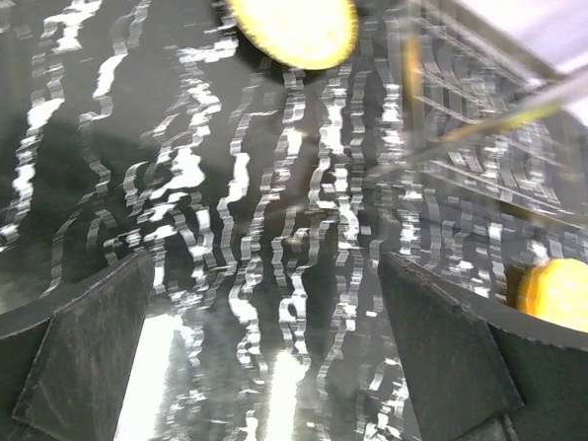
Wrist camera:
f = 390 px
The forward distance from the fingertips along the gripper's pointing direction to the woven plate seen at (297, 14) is 39.3 cm.
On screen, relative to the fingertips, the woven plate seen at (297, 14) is higher.
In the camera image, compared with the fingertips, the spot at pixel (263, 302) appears lower.
